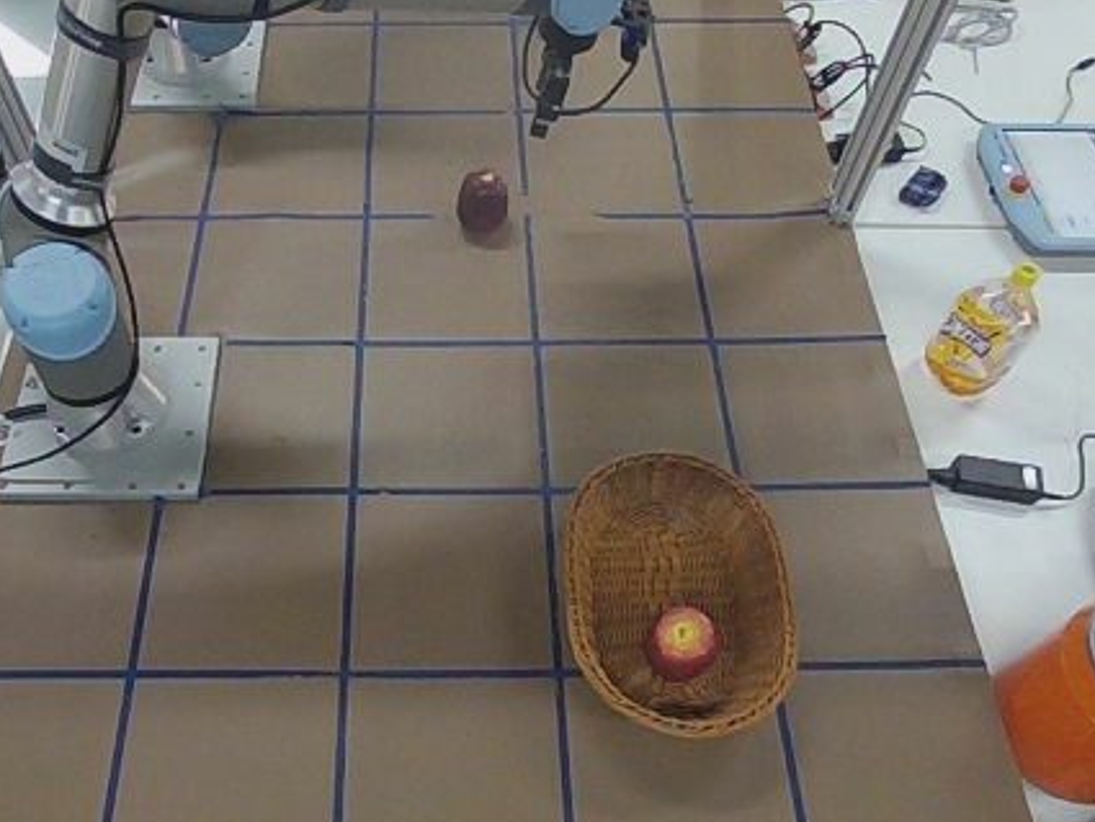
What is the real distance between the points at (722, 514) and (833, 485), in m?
0.171
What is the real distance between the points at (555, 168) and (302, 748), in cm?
96.8
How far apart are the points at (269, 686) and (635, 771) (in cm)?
40.8
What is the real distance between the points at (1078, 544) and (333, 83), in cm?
130.2
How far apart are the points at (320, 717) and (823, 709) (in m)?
0.548
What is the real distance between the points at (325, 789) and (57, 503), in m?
0.501
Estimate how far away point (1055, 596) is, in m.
1.188
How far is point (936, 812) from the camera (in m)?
0.980
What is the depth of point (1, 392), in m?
1.249
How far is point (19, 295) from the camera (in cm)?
102.3
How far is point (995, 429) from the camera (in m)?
1.316
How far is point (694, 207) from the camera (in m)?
1.430
